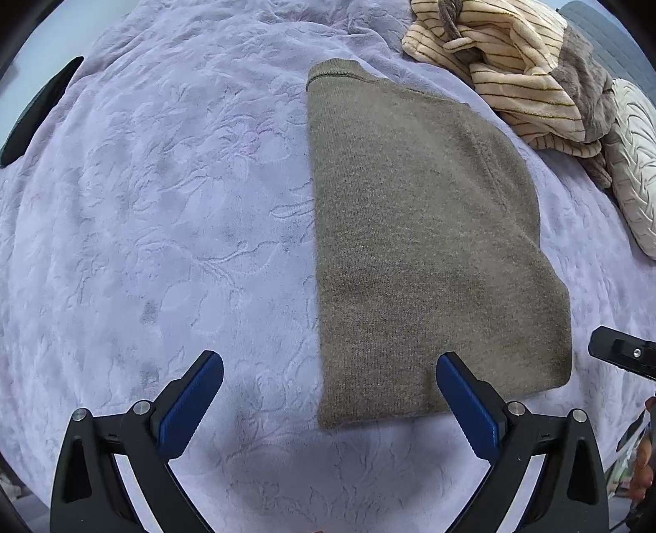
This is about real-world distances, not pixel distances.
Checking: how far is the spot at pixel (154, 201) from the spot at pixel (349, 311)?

I get 18.2 cm.

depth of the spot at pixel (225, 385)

About 14.4 cm from the camera.

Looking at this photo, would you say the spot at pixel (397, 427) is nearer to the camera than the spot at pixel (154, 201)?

yes

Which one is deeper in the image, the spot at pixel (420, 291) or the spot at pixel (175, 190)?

Probably the spot at pixel (175, 190).

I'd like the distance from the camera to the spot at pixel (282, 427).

Approximately 14.0 cm.

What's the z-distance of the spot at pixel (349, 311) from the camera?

Looks like 13.1 cm.

